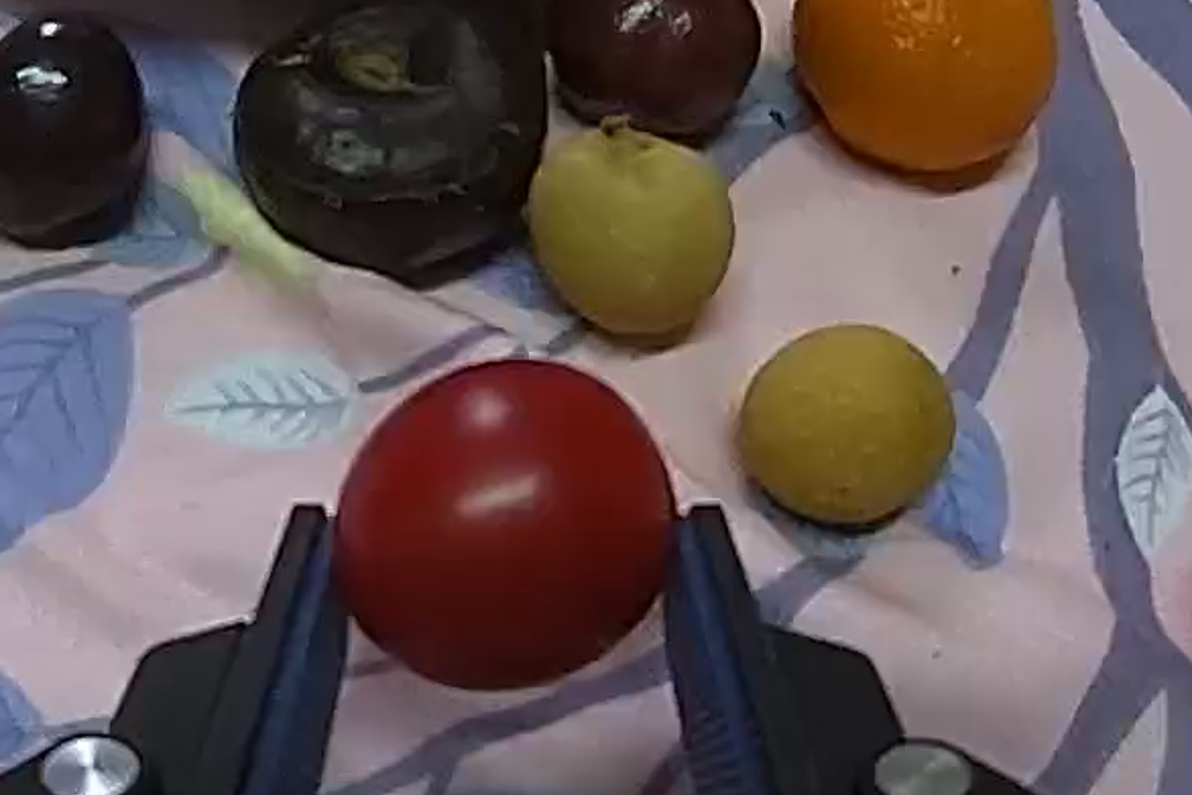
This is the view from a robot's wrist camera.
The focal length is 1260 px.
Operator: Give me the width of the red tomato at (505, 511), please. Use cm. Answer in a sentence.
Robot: The width across the red tomato at (505, 511) works out to 3.2 cm.
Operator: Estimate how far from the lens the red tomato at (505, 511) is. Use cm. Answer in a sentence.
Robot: As far as I can tell, the red tomato at (505, 511) is 10.7 cm from the camera.
